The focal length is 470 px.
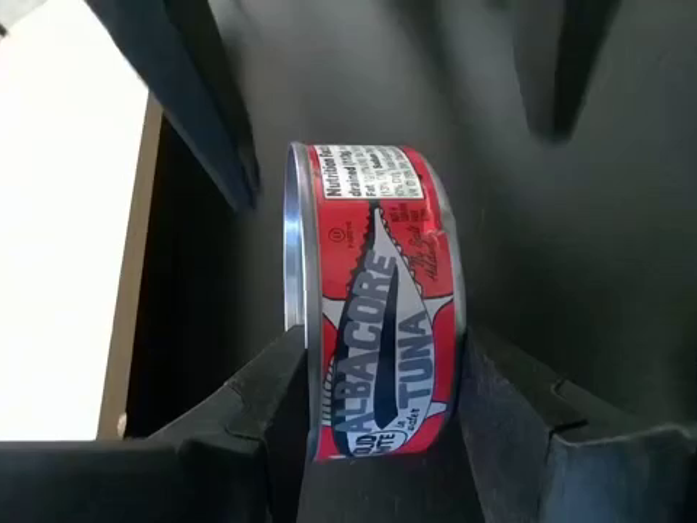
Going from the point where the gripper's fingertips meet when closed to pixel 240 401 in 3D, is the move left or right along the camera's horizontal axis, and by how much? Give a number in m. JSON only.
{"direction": "left", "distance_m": 0.023}

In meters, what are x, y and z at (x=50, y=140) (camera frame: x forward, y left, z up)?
(0.285, 0.185, 0.075)

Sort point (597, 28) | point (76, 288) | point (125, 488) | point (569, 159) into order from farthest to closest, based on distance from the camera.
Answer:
1. point (76, 288)
2. point (569, 159)
3. point (597, 28)
4. point (125, 488)

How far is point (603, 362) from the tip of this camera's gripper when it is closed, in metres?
0.081

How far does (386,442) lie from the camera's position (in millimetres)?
99

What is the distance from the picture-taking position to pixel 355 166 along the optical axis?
3.90 inches

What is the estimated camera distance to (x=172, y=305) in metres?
0.237

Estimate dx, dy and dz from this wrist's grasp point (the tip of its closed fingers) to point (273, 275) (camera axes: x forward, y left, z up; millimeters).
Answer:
(108, 42, 14)

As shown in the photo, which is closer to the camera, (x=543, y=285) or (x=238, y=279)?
(x=543, y=285)

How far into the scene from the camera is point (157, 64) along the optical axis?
0.255 ft

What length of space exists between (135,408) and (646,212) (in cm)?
22.6

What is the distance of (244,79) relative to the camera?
0.296 m

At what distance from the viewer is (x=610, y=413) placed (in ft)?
0.218

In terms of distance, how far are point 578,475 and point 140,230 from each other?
20.7 cm

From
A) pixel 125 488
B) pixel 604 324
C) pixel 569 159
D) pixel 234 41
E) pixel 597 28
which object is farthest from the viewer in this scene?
pixel 234 41

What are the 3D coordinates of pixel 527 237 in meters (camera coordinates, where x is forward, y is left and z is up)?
(0.174, -0.066, 0.009)

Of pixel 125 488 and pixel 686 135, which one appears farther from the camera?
pixel 686 135

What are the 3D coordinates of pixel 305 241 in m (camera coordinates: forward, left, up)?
(0.087, 0.008, 0.004)

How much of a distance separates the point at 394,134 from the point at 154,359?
15.8 centimetres

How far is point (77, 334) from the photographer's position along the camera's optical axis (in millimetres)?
191

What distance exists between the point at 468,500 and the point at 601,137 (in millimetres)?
138

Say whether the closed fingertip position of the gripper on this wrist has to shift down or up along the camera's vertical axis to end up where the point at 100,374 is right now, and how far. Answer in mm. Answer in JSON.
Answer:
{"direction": "down", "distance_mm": 22}

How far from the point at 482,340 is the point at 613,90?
0.475 ft

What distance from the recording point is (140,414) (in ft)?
0.703

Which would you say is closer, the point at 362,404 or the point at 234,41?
the point at 362,404

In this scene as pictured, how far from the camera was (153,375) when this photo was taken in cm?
22.2

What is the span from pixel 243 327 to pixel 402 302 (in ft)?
0.453
